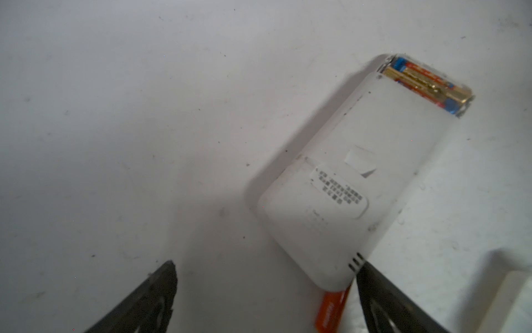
I need the approach-axis distance from the fingertips to the white plastic remote control at <345, 178>. -> 1.9 centimetres.
Determine the lateral and vertical displacement of the end effector required to align it with the white plastic remote control at <345, 178> in the tool frame. -> Right by 4.2 centimetres, up by 3.8 centimetres.
